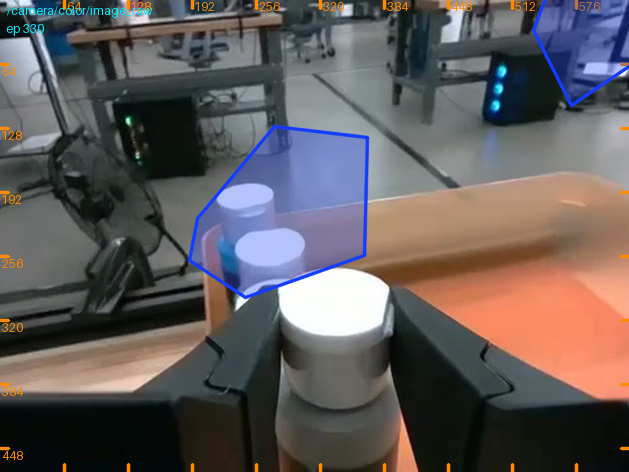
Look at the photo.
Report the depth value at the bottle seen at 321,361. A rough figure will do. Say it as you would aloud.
eighty-nine millimetres
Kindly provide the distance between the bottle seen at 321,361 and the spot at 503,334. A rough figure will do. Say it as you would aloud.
two hundred seven millimetres
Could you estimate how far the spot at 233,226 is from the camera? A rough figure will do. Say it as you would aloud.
one hundred ninety-six millimetres
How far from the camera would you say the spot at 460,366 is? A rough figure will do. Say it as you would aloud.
sixty-seven millimetres
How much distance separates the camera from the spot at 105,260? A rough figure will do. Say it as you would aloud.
two hundred seventy-four millimetres
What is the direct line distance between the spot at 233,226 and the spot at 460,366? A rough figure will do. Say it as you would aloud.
one hundred forty-four millimetres
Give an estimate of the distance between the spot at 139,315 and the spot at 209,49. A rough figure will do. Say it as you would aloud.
three thousand seven hundred fifty millimetres
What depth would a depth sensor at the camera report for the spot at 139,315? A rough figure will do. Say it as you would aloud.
two hundred sixty-four millimetres
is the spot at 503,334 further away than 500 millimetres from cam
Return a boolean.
false
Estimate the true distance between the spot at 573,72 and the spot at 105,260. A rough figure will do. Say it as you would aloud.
three thousand seven hundred fifty-four millimetres
